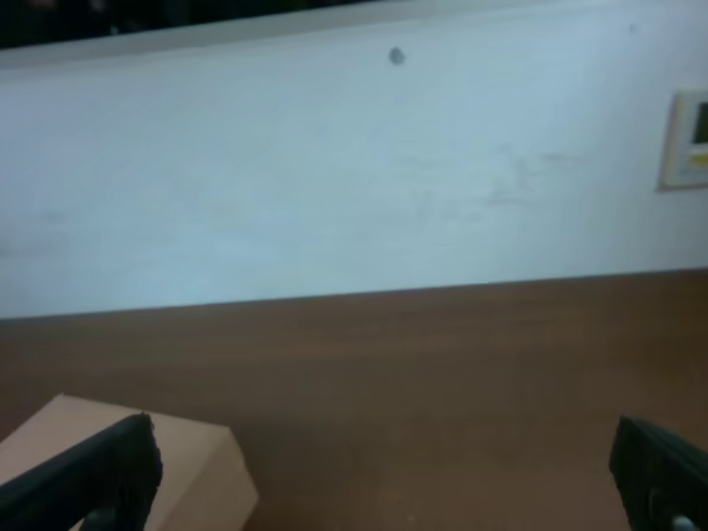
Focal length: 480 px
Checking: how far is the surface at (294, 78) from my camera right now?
About 60.0cm from the camera.
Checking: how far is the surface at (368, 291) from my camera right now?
About 74.5cm from the camera.
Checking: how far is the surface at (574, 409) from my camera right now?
About 48.8cm from the camera.
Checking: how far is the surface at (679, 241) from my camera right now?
About 65.3cm from the camera.
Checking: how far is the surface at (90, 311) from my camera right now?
About 81.8cm from the camera.
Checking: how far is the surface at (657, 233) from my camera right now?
About 65.1cm from the camera.
